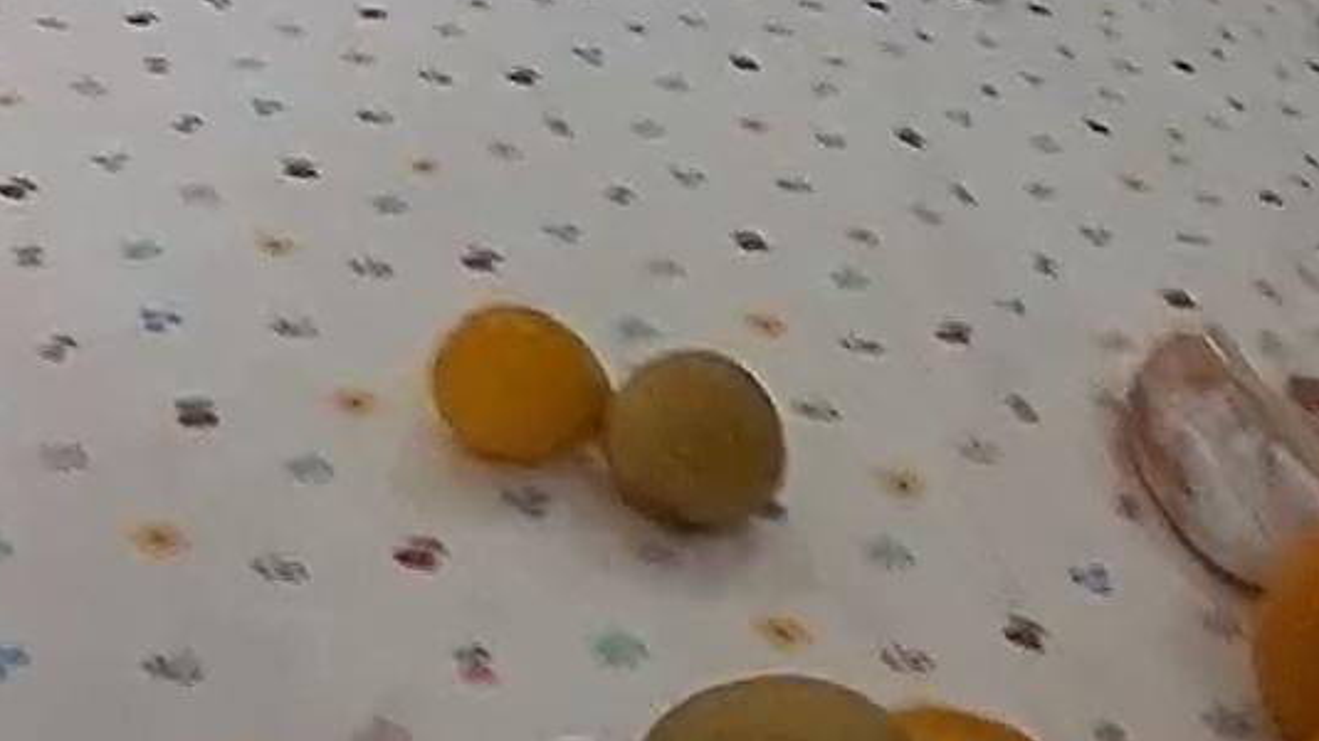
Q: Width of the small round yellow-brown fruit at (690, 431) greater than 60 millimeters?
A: no
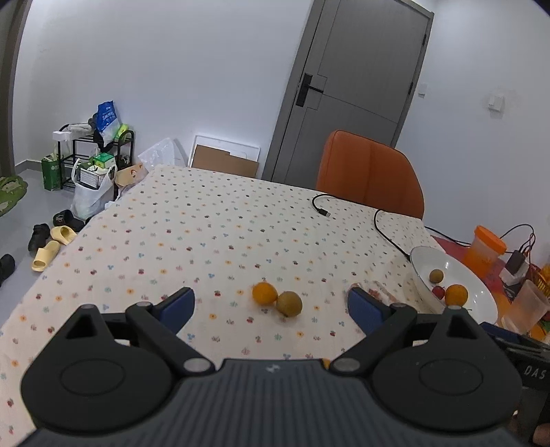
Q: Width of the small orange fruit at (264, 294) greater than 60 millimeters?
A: no
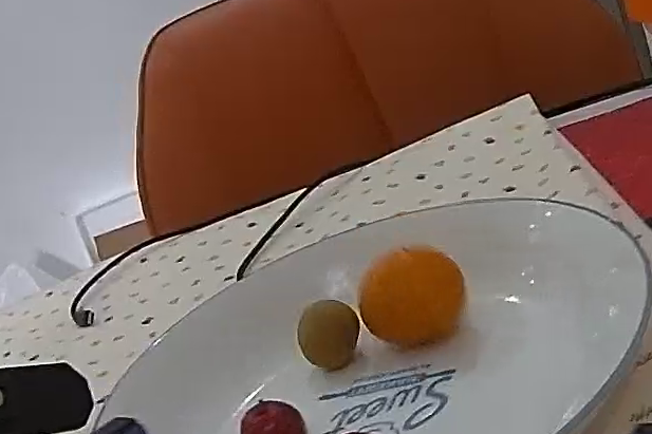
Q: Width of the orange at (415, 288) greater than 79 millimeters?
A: no
